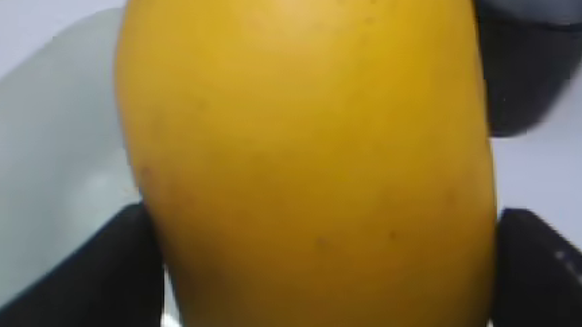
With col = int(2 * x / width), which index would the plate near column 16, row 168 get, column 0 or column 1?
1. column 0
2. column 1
1
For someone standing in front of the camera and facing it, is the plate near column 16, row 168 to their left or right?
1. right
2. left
1
